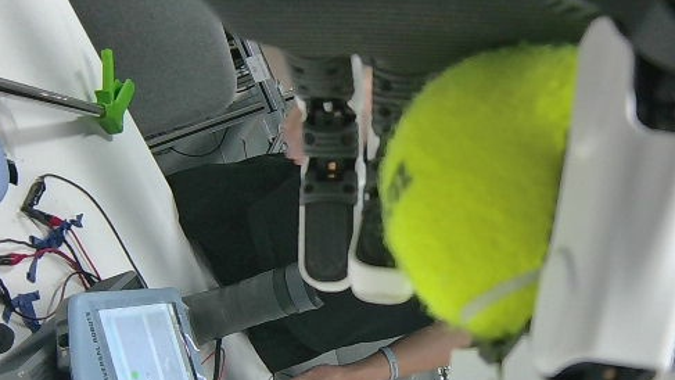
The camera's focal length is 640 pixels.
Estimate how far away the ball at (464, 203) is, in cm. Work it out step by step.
Actual span ≈ 4.8 cm
Opposite edges: (445, 320), (490, 52)
Span in pixels = √((490 - 445)² + (320 - 52)²) = 272 px
Depth = focal length · actual span / span in pixels = 640 · 4.8 / 272 = 11.3 cm
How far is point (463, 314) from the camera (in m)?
0.114
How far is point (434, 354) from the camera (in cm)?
127.9
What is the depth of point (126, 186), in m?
0.982
